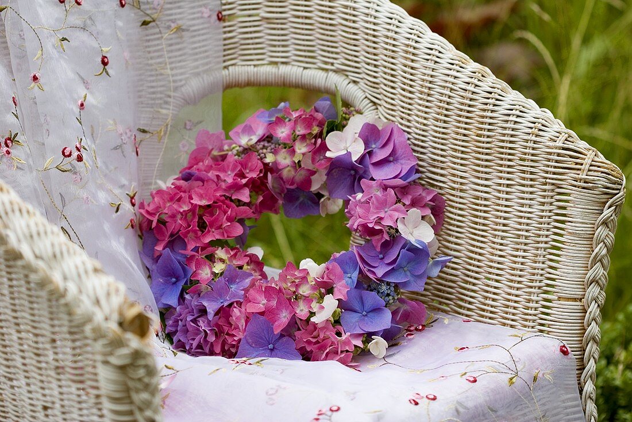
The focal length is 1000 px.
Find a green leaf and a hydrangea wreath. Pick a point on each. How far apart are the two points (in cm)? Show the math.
Green leaf: pixel (339, 104), depth ≈ 102.5 cm
Hydrangea wreath: pixel (298, 185), depth ≈ 102.0 cm
Offset across the image ≈ 9.3 cm
Depth offset = 102.5 − 102.0 = 0.5 cm
Straight-line distance = √(offset across the image² + depth offset²) = √(9.3² + 0.5²) = 9.3 cm
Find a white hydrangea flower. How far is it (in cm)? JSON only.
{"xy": [347, 139], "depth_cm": 99.5}
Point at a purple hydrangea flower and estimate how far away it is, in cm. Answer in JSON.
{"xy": [265, 341], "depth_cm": 91.6}
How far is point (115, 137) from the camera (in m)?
0.975
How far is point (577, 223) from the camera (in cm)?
91.9
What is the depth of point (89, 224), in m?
0.944
